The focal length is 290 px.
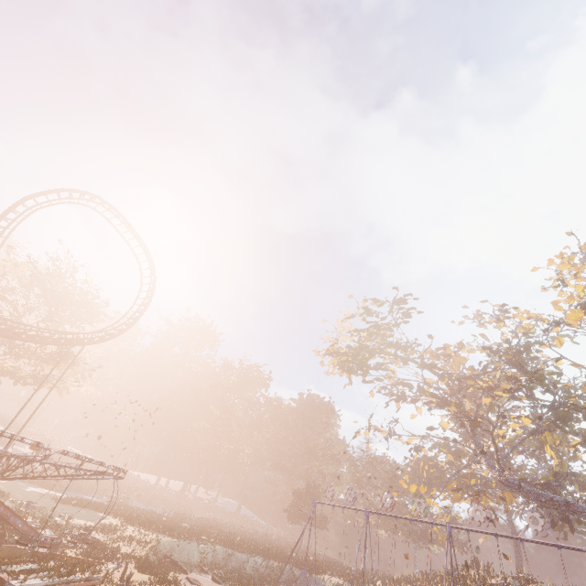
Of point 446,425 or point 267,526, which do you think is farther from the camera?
point 267,526

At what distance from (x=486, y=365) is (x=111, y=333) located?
35976 millimetres

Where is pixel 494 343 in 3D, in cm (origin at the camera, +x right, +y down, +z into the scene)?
(2011, 506, 2919)

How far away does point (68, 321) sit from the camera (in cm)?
3203

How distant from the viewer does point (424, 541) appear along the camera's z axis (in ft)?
154

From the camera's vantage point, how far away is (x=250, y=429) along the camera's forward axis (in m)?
69.8

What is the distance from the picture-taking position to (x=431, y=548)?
51438 mm

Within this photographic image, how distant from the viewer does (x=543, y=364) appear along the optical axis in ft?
90.8

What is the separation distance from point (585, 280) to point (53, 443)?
83671 millimetres

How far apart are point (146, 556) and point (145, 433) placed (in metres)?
51.1

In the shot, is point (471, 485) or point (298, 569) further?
point (471, 485)

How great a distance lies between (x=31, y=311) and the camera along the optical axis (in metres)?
31.0

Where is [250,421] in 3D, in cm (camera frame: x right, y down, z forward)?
(-1086, 3282, 7475)

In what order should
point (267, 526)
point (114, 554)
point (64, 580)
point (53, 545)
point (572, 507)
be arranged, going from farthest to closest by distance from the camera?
point (267, 526)
point (572, 507)
point (114, 554)
point (53, 545)
point (64, 580)

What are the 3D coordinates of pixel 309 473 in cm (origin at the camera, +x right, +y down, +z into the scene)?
(308, 3474, 5628)

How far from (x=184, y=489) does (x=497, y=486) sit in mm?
64207

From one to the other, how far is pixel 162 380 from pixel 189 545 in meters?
47.9

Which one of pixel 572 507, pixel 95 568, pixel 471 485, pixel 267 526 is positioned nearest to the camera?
pixel 95 568

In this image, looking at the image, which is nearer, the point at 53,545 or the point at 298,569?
the point at 53,545

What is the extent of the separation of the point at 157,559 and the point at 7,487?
1572cm

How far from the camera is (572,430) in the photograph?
22.8 metres

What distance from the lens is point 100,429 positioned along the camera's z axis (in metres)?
63.2

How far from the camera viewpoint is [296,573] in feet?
90.0
